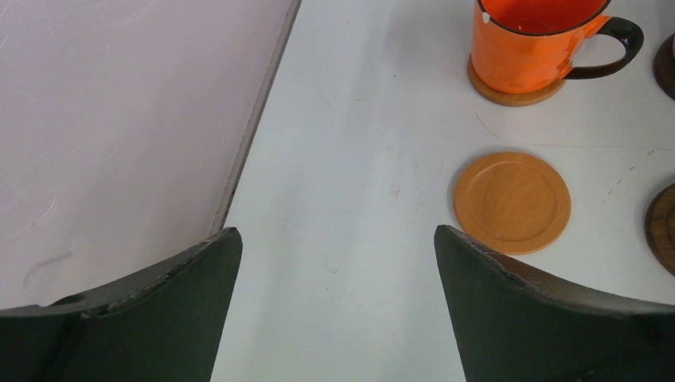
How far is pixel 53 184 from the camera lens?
9.94 inches

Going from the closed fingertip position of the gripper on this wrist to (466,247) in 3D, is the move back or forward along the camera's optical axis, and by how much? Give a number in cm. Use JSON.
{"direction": "back", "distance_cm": 3.6}

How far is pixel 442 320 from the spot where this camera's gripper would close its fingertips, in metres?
0.176

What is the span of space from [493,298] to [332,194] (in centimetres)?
25.1

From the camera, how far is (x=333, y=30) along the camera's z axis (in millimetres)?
403

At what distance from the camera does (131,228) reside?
31.4 cm

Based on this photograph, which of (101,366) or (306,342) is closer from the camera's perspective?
(101,366)

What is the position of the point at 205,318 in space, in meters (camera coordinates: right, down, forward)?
(-0.043, 0.041, 0.110)

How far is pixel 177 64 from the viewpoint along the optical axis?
329mm

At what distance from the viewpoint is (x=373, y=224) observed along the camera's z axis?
1.040 ft

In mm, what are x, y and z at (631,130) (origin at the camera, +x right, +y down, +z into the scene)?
(243, -51, 283)

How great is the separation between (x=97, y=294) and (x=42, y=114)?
23.5 cm

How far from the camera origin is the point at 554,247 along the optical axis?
0.271 meters

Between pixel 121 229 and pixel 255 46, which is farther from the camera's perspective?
pixel 255 46

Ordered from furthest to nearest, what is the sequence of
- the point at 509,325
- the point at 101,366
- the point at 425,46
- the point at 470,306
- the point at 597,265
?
the point at 425,46
the point at 597,265
the point at 470,306
the point at 509,325
the point at 101,366

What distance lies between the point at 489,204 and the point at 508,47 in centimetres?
12.5

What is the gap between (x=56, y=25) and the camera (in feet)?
0.773

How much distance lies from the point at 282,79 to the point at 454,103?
19.7 centimetres

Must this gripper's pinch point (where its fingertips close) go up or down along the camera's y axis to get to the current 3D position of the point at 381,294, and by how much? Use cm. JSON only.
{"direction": "down", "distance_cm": 7.0}

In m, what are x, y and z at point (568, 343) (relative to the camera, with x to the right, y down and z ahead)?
(0.042, 0.028, 0.063)

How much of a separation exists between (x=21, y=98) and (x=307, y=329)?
27.1 cm

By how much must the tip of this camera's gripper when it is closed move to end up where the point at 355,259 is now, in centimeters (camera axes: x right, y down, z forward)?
(1.6, 4.3, 16.2)

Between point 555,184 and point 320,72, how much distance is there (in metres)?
0.262

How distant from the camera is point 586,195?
27.7 cm

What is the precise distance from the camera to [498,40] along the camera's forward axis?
10.12 inches

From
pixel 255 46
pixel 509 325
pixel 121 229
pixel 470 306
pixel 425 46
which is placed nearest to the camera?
pixel 509 325

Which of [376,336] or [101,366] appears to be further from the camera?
[376,336]
